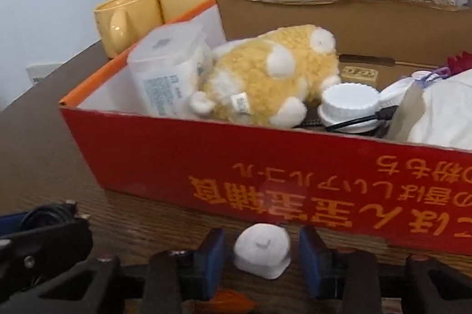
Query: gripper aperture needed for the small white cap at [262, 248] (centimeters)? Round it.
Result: Approx. 3 cm.
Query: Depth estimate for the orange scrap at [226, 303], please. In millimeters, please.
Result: Approx. 141 mm.
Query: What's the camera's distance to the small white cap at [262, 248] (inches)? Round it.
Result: Approx. 6 in.
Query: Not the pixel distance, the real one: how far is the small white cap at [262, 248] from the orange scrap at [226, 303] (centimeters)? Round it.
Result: Approx. 3 cm.
